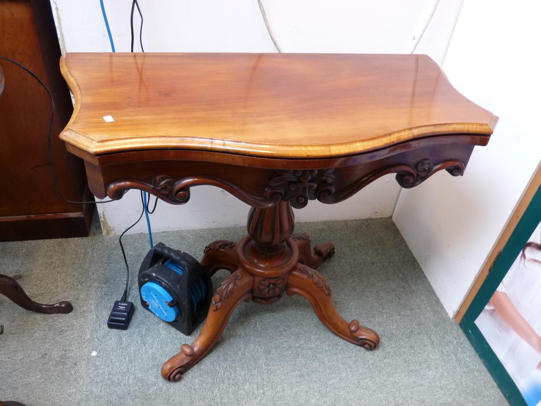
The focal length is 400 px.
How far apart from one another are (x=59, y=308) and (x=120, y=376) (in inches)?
11.4

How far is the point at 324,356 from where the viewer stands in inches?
43.3

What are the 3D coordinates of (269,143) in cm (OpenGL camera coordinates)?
(0, 9, -61)

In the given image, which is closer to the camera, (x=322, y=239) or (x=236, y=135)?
(x=236, y=135)

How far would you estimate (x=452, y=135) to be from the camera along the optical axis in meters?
0.72

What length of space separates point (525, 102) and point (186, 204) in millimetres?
1022

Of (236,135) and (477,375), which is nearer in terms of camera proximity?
(236,135)

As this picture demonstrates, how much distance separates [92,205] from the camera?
1.48 m

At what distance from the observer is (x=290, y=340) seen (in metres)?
1.13

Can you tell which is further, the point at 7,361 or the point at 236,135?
the point at 7,361

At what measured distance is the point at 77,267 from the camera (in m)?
1.30

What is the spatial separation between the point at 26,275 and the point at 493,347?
139cm

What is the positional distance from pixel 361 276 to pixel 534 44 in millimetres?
795

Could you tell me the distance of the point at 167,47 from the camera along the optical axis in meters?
1.11

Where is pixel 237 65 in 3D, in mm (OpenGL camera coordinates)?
(-71, 298, -872)

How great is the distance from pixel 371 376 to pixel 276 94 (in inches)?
30.4

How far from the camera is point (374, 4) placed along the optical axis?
1110 millimetres

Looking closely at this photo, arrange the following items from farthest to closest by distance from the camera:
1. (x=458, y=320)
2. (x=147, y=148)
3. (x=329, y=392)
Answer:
(x=458, y=320) → (x=329, y=392) → (x=147, y=148)

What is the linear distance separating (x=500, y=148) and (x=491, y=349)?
1.76ft

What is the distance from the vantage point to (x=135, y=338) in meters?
1.11

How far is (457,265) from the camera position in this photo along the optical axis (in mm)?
1200

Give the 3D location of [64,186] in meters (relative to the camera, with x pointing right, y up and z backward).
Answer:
(-0.68, 0.06, -1.32)

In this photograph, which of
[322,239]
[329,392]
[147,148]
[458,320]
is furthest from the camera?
[322,239]
